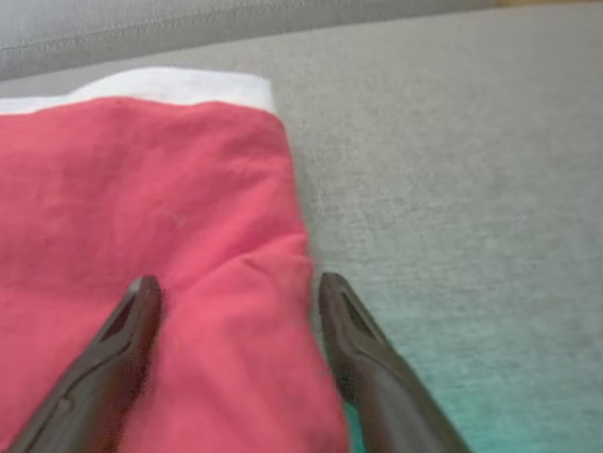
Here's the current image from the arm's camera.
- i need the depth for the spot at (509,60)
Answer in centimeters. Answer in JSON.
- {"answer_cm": 22.0}
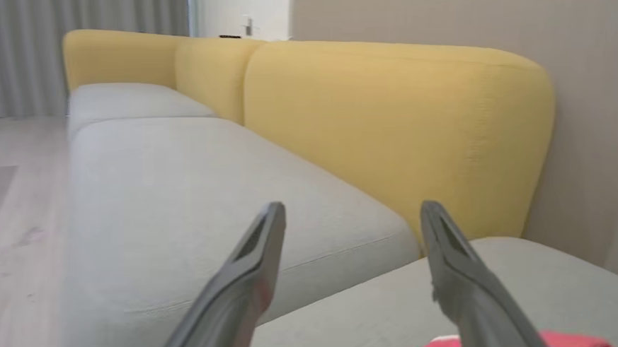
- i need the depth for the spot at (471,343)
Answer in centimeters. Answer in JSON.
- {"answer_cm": 6.8}
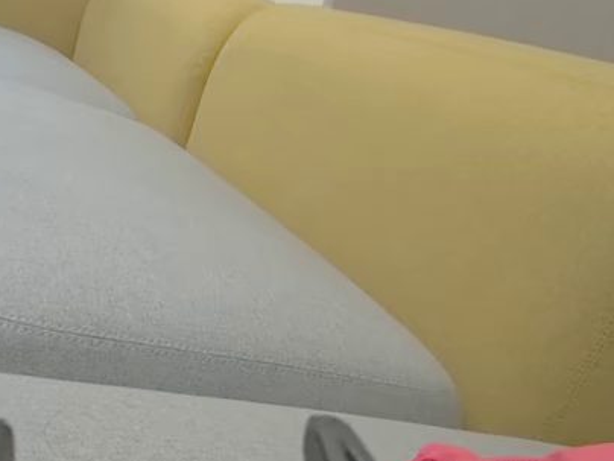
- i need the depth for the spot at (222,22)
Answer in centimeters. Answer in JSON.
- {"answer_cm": 168.4}
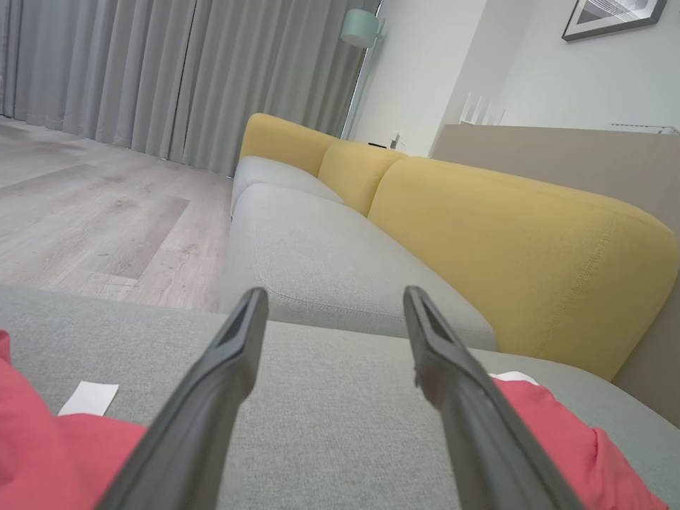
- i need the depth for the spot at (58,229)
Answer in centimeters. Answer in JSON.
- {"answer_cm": 123.2}
